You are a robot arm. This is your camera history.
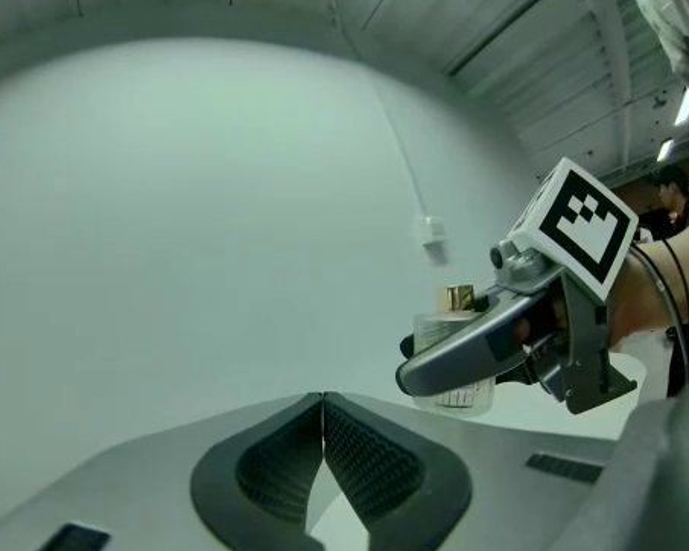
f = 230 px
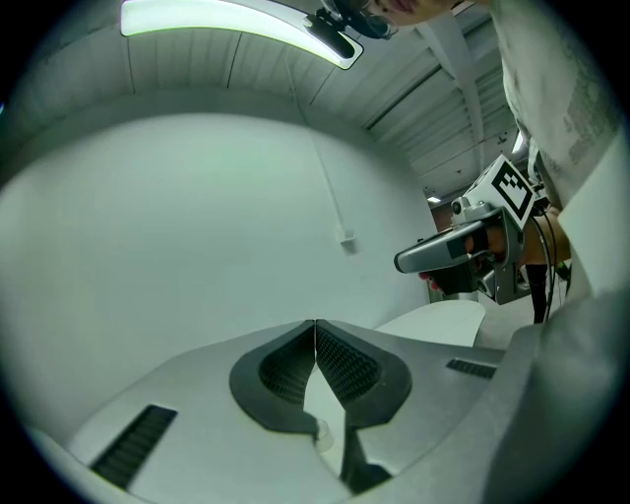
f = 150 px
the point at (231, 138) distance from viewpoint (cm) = 59.6
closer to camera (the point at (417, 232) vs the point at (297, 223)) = point at (297, 223)
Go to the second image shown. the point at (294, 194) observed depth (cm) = 71.0
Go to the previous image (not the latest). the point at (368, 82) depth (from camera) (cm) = 80.3
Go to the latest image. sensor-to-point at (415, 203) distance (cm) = 152.4
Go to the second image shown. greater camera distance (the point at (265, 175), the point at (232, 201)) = point at (265, 175)
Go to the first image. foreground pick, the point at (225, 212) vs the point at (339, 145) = point at (225, 212)
